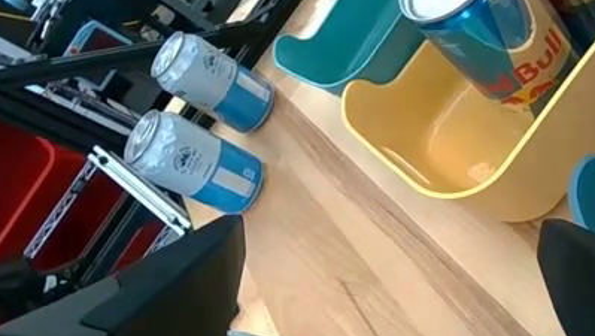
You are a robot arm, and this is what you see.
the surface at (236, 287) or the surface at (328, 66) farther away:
surface at (328, 66)
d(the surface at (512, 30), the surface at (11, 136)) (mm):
1657
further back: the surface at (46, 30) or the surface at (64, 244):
surface at (46, 30)
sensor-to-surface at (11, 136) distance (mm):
1551
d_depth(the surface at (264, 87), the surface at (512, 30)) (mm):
348
